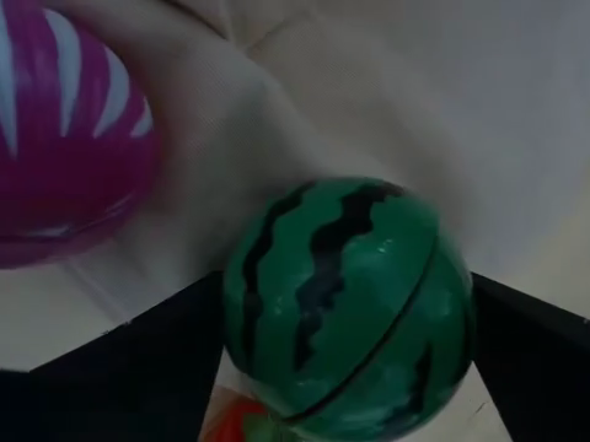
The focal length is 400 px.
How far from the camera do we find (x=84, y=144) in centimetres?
6.6

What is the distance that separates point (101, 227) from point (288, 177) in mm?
44

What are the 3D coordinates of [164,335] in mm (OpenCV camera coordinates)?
(-23, 20, 70)

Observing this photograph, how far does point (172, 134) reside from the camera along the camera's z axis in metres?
0.086

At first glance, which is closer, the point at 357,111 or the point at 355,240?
the point at 355,240

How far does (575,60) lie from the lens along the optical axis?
0.123 metres

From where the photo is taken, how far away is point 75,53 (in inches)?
2.45

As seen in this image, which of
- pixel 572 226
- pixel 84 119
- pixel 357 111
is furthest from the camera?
pixel 572 226

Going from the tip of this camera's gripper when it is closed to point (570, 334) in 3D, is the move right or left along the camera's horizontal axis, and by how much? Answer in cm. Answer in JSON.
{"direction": "right", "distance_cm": 3.4}

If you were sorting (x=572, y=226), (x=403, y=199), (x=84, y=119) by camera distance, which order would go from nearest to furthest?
(x=84, y=119), (x=403, y=199), (x=572, y=226)

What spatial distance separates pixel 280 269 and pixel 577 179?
127mm

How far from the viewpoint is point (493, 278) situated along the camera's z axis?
14.1 centimetres

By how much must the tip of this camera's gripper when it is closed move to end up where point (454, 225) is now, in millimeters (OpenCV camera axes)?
(38, -19, 18)

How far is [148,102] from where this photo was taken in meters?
0.082

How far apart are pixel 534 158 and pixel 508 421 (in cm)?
8.6

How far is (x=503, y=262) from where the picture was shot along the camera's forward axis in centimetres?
14.0

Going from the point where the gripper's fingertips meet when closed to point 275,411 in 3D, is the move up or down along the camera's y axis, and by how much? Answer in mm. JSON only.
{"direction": "down", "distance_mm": 20}

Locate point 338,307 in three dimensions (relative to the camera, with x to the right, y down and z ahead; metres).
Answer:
(0.008, 0.016, 0.074)

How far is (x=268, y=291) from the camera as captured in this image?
0.077 meters

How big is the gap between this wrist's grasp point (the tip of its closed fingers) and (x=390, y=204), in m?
0.036

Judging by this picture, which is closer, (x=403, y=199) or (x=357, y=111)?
(x=403, y=199)

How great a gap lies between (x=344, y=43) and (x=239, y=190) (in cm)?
4.7

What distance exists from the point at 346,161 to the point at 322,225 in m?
0.034

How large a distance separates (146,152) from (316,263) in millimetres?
40

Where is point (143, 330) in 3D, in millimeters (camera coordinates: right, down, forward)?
(-27, 20, 72)

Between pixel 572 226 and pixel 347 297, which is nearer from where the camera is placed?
pixel 347 297

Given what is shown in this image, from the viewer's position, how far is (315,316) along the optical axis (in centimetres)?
7.4
